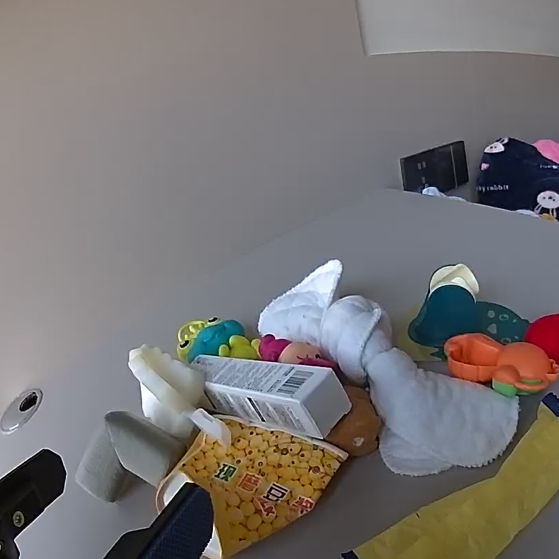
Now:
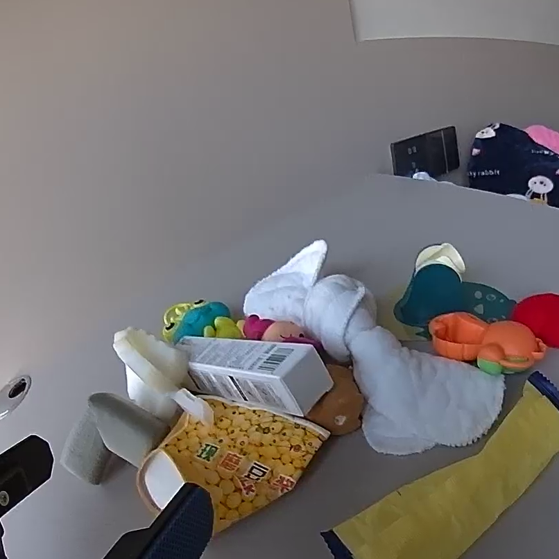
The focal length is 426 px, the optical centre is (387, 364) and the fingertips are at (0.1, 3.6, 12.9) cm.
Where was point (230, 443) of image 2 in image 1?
[248, 464]
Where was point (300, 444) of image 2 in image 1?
[319, 465]
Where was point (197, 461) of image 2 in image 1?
[216, 482]
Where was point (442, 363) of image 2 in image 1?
[457, 385]
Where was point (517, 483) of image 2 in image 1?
[532, 504]
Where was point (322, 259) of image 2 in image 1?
[337, 279]
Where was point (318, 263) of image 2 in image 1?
[333, 283]
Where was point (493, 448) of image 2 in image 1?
[509, 470]
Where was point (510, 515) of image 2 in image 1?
[525, 535]
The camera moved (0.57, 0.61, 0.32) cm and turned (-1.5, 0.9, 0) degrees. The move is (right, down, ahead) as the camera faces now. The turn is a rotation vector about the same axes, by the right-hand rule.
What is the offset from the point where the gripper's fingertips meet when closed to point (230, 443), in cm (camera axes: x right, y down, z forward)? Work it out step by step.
Same point in image 1: (248, 464)
Lens distortion: too large to triangulate
Estimated depth ~ 22.0 cm
Right of the camera ~ -8.6 cm
Down from the camera ~ 4.3 cm
Offset = (right, down, depth) - fingertips = (-8.6, 4.3, 22.0) - (0.1, 3.6, 12.9) = (-8.7, 0.7, 9.1) cm
Is that point where the fingertips would close? no
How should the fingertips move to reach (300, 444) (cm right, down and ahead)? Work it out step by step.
Same point in image 1: (319, 465)
Lens distortion: small
Without the rotation = (319, 465) rotated by (1.5, -0.9, 0) degrees = (313, 454)
Shift in x = 313 - 300 = 13 px
Pixels from centre = 313 - 387 = -74 px
Depth = (focal length * move right - pixels from centre * move ahead) / shift = (426 * 0.57 - (-74) * 0.32) / 13 = (242.82 - (-23.68)) / 13 = 266.5 / 13 = 20.5 cm
Right of the camera = (x - centre x) * depth / focal length = (300 - 387) * 20.5 / 426 = -4.2 cm
Down from the camera = (y - centre y) * depth / focal length = (444 - 364) * 20.5 / 426 = 3.8 cm
Offset = (right, down, depth) - fingertips = (-4.2, 3.8, 20.5) - (0.1, 3.6, 12.9) = (-4.3, 0.2, 7.6) cm
Is that point where the fingertips would close? no
